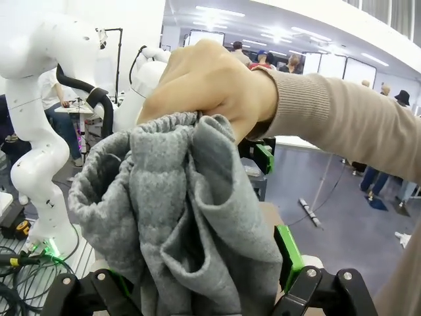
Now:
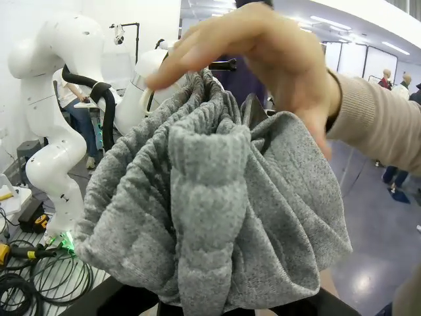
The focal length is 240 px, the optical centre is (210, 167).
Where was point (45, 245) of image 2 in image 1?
[27, 252]
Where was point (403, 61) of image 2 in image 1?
[382, 72]
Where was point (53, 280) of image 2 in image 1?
[37, 289]
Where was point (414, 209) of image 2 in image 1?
[392, 216]
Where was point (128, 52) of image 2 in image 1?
[110, 58]
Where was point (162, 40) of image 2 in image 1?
[145, 47]
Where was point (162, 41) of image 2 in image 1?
[144, 47]
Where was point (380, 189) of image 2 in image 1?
[357, 197]
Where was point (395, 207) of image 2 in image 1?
[372, 214]
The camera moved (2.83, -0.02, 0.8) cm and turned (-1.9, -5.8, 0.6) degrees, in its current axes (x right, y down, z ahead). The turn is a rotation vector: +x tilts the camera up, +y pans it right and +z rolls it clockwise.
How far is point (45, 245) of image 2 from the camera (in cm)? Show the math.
Same point in image 1: (27, 252)
Lens distortion: too large to triangulate
Estimated depth: about 66.6 cm
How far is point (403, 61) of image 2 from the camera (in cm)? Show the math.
Same point in image 1: (382, 72)
Lens distortion: too large to triangulate
Estimated depth: about 401.4 cm
